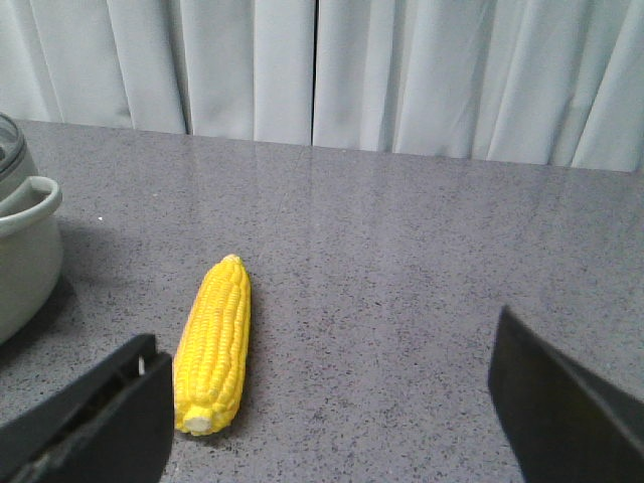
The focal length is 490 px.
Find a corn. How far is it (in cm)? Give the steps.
Pixel: (213, 341)
Edges: (180, 341), (248, 348)
Size in pixels = sqrt((248 - 180)^2 + (348 - 341)^2) = 68 px
True size: about 4.8 cm
Depth = focal length * true size / size in pixels = 490 * 4.8 / 68 = 34.6 cm
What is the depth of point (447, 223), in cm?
58.8
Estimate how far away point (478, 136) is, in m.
0.741
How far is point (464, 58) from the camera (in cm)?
67.7
